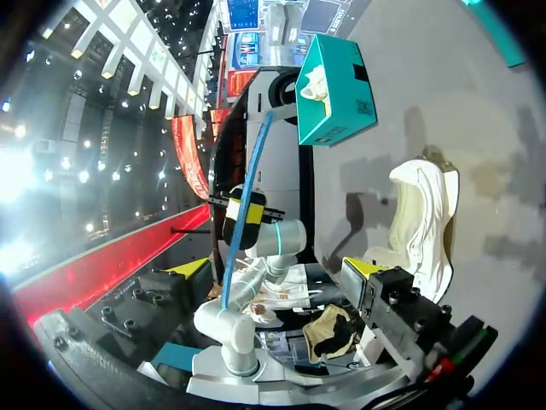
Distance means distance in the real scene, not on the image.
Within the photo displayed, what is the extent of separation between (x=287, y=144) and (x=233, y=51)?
18.270 feet

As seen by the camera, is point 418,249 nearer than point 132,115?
Yes

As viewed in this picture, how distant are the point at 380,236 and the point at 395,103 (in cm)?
34.1

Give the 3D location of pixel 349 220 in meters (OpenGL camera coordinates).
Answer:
(0.263, -0.087, -0.621)

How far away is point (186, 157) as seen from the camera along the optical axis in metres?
5.743

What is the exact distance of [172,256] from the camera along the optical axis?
556.2 centimetres

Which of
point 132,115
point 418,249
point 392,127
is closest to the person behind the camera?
point 418,249

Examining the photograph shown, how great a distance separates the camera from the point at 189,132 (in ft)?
18.515

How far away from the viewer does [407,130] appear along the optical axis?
29.8 centimetres

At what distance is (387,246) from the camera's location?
1.286 feet

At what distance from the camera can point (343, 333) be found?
1.417 m

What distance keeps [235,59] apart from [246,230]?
23.820 feet

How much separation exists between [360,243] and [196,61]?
847.0 centimetres

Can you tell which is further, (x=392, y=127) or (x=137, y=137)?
(x=137, y=137)

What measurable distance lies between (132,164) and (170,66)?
398.2 centimetres

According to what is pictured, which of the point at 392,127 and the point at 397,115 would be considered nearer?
the point at 397,115

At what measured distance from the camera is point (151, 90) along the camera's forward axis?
433.7 cm

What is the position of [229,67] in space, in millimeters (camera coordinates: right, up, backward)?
(-1840, 4932, -5472)

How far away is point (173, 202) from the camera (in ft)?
19.331

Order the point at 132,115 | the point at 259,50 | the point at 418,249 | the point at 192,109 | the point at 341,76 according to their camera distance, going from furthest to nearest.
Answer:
the point at 192,109 > the point at 259,50 > the point at 132,115 > the point at 341,76 > the point at 418,249

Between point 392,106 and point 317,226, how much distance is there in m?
0.791

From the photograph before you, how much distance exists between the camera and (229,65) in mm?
5454

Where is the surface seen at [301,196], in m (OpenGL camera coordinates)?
(0.378, 0.003, -2.799)
